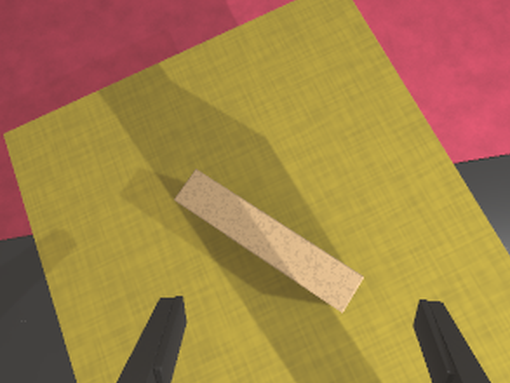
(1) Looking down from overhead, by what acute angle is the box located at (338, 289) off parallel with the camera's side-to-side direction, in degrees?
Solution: Roughly 34 degrees.
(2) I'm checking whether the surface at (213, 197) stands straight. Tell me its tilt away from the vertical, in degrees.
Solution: Roughly 90 degrees.
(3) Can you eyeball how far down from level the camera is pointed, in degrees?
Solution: Roughly 75 degrees.
